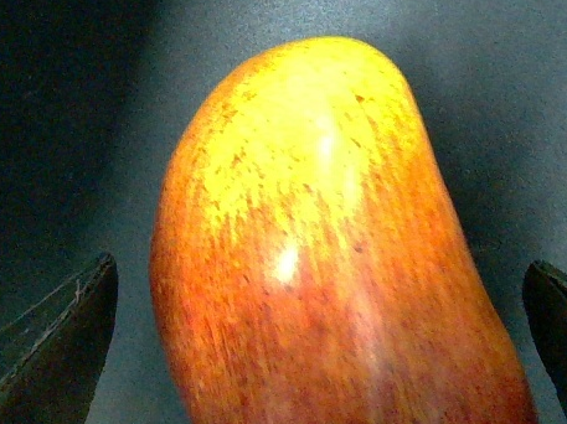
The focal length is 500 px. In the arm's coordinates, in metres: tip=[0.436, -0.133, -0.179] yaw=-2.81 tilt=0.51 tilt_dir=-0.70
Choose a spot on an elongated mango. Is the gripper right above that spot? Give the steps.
Elongated mango: at (318, 232)
Going straight down, the gripper lands at: (318, 275)
Offset right in the picture ≈ 0.005 m
Offset up in the picture ≈ 0.015 m
Picture right, in the arm's axes = (cos(yaw), sin(yaw)) = (cos(-2.81), sin(-2.81)) = (-0.946, -0.326)
Picture up, in the arm's axes = (-sin(yaw), cos(yaw)) = (0.326, -0.946)
Move = offset right * picture right + offset up * picture up = 0.005 * (-0.946, -0.326) + 0.015 * (0.326, -0.946) = (0.000, -0.016) m
New position = tip + move = (0.436, -0.133) + (0.000, -0.016) = (0.436, -0.149) m
Length of the move = sqrt(0.000^2 + (-0.016)^2) = 0.016 m
Lined up (within 0.02 m)? 0.016 < 0.02, so yes
